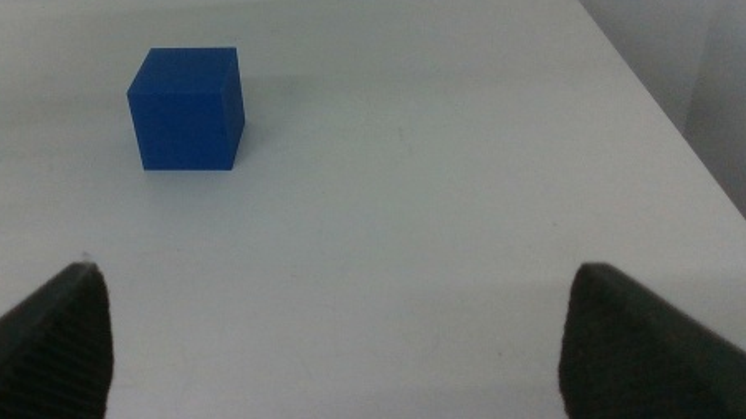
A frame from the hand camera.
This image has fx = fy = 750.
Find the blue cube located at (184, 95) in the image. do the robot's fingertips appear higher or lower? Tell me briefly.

The robot's fingertips are lower in the image.

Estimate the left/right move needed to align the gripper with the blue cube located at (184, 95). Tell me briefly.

Should be 63 millimetres left.

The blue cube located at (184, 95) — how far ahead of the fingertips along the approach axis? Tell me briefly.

I'd say 263 millimetres.

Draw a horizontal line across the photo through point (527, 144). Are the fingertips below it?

Yes.

